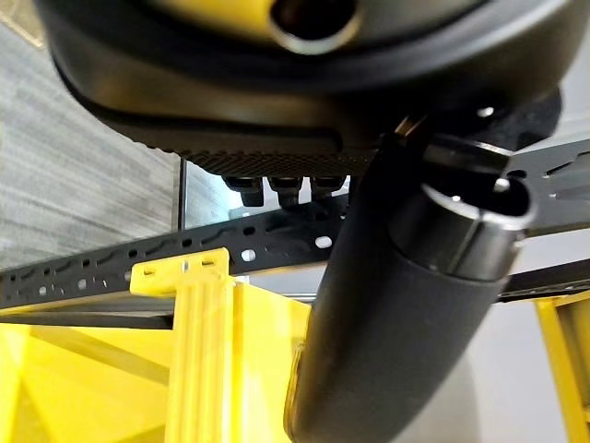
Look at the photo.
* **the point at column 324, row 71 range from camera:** 0.051 m
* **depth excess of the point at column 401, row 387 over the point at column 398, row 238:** 0.021 m
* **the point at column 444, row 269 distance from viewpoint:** 0.064 m
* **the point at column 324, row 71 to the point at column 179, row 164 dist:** 1.233 m
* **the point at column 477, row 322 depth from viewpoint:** 0.077 m
